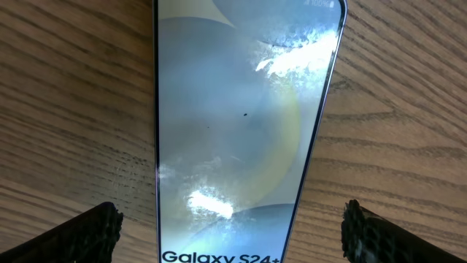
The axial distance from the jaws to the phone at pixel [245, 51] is 1.2 inches.
